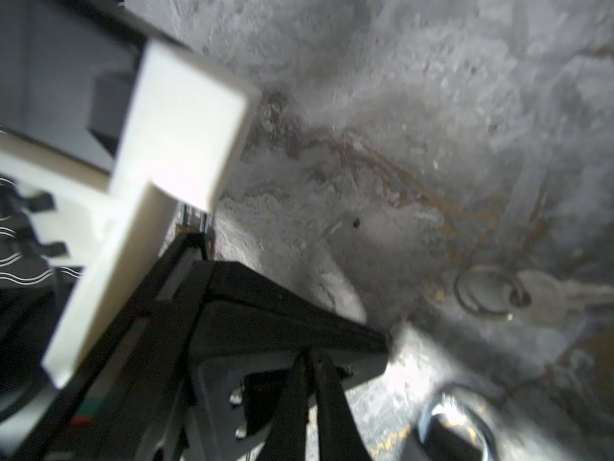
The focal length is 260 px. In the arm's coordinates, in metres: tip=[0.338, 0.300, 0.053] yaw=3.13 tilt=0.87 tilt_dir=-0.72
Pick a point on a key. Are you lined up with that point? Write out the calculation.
Key: pixel (556, 296)
Where the gripper would land if it went straight down: (308, 370)
Error right in the image ≈ 0.069 m
Error up in the image ≈ 0.027 m
Image right, in the arm's axes = (cos(yaw), sin(yaw)) = (cos(3.13), sin(3.13)) = (-1.000, 0.012)
Image up, in the arm's axes = (-sin(yaw), cos(yaw)) = (-0.012, -1.000)
Move = error right × image right + error up × image up = 0.069 × (-1.000, 0.012) + 0.027 × (-0.012, -1.000) = (-0.069, -0.026) m
Goal = tip + move = (0.338, 0.300) + (-0.069, -0.026) = (0.269, 0.274) m
Distance to move = √((-0.069)² + (-0.026)²) = 0.074 m
Lined up (within 0.02 m)? 0.074 ≥ 0.02, so no
